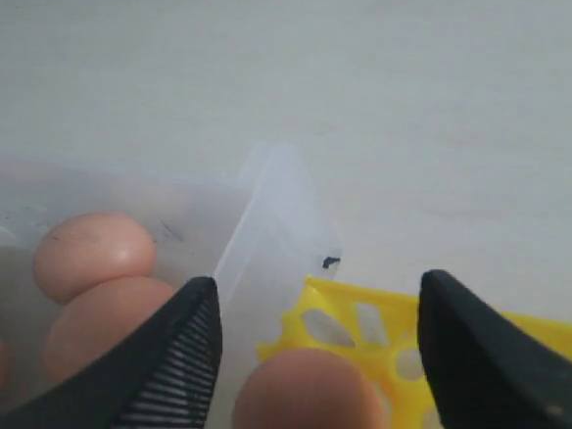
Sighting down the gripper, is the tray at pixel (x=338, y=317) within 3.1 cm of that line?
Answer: no
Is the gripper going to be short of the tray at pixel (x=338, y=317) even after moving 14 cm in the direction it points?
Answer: no
